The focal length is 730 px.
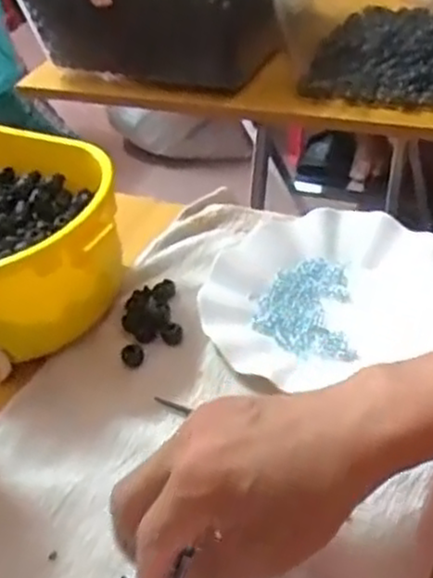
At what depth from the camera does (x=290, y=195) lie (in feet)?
4.602

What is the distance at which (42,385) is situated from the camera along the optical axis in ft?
1.711

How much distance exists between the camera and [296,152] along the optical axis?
5.241 feet

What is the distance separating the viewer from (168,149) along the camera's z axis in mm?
1742

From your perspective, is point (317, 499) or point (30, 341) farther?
point (30, 341)

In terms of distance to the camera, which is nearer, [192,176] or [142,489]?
[142,489]

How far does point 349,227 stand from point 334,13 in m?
0.519

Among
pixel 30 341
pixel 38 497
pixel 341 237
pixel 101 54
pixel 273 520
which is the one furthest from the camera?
pixel 101 54

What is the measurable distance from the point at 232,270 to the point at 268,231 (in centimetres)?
4.8

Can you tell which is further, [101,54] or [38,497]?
[101,54]

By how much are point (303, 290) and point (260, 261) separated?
0.045 metres

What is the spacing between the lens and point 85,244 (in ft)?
1.600

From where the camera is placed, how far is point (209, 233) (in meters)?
0.631

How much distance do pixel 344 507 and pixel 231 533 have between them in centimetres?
5.3

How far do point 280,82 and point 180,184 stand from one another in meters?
0.862

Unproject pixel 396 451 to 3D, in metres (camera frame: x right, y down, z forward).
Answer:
(0.083, 0.074, 0.329)

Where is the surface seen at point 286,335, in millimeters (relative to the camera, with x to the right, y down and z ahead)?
(50, 33, 515)

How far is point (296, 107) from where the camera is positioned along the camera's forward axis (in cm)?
78.6

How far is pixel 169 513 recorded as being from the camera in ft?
1.050

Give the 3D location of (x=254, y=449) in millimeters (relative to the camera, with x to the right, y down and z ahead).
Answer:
(17, 70, 319)

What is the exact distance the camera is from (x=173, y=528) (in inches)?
12.71

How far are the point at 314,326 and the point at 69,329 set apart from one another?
17.1 cm

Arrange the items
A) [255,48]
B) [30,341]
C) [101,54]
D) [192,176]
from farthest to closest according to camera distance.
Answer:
[192,176], [101,54], [255,48], [30,341]
